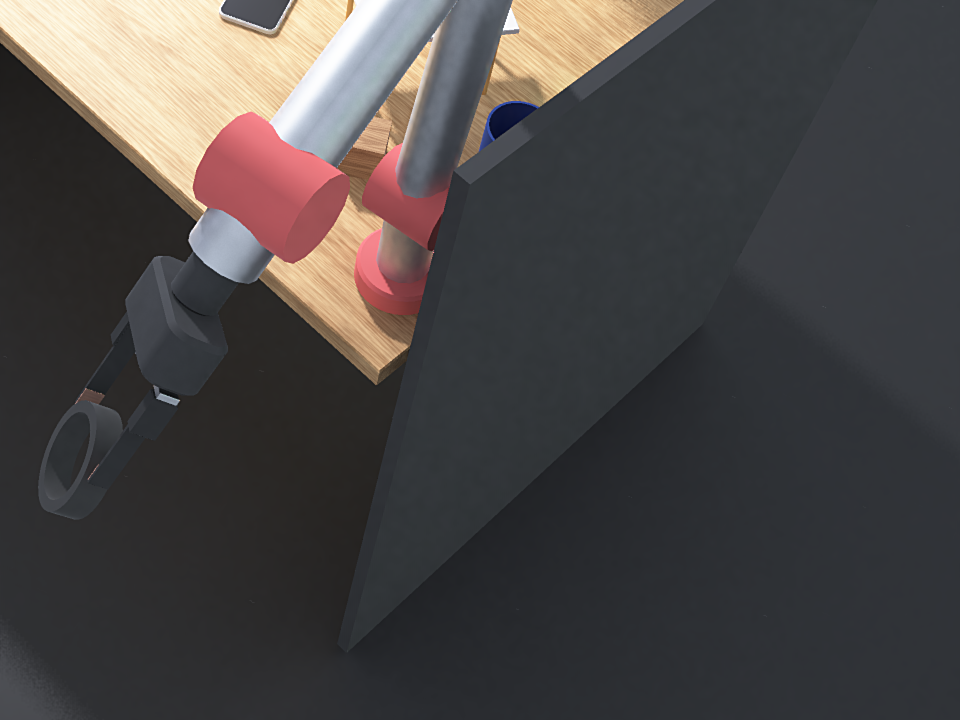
Tell me how far into the scene point 497,378 sits, measured from the camera. Answer in metres.

Roughly 1.82 m.

Distance of point 338,361 from the lens in metres?

Maybe 2.51 m.

Distance from camera: which is greater, point 433,601 or point 165,391?

Point 433,601, it's more distant.

What's the camera's distance to point 22,651 in metres?

About 2.16 m.

Is point 43,614 more than 4 m from where the picture was taken? Answer yes or no.

No

